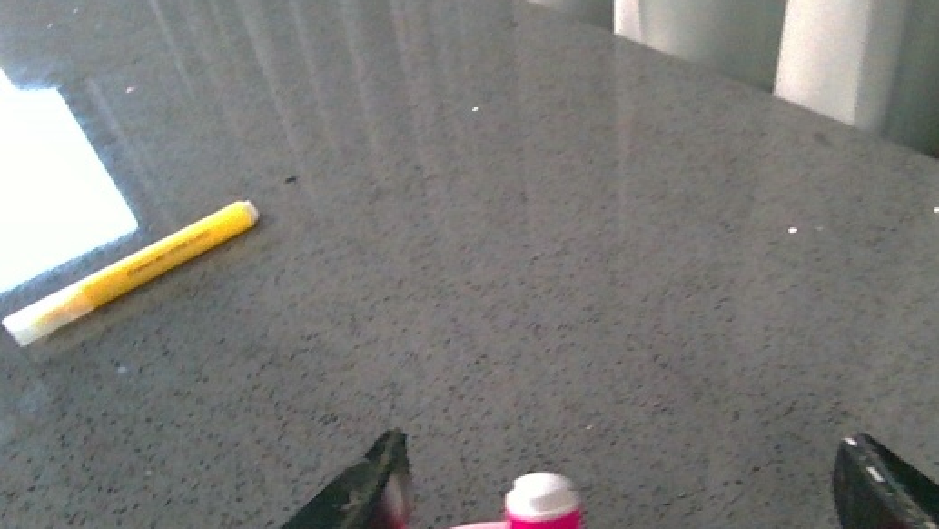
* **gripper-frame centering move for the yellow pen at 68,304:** 26.0 cm to the left / 12.3 cm down
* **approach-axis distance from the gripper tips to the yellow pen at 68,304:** 24.2 cm
